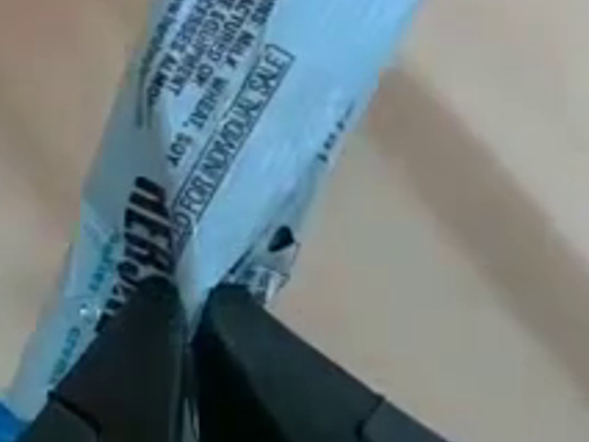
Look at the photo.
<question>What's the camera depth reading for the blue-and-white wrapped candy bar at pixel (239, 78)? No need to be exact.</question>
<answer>Approximately 0.10 m.</answer>
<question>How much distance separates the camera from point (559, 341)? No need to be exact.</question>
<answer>Approximately 0.21 m.</answer>
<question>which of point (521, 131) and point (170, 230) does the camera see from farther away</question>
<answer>Point (521, 131).</answer>
